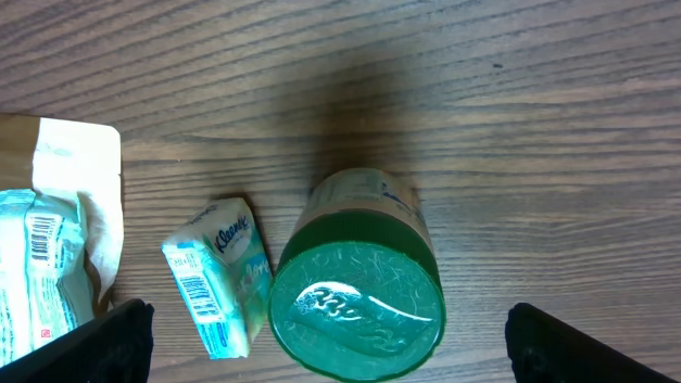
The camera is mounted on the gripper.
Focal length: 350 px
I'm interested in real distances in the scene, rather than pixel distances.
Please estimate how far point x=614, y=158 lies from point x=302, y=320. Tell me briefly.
Straight-line distance, point x=614, y=158 to point x=302, y=320: 17.5 centimetres.
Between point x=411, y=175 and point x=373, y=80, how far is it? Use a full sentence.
Point x=411, y=175 lies at a distance from point x=373, y=80 of about 5.4 centimetres.
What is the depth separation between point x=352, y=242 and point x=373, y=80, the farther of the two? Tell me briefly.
The range offset of point x=373, y=80 beyond point x=352, y=242 is 6.1 centimetres.
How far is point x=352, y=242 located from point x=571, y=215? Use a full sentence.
The vector from point x=352, y=242 to point x=571, y=215 has a length of 14.5 centimetres.
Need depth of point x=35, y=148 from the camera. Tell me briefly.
The camera sees point x=35, y=148 at a depth of 19.6 centimetres.
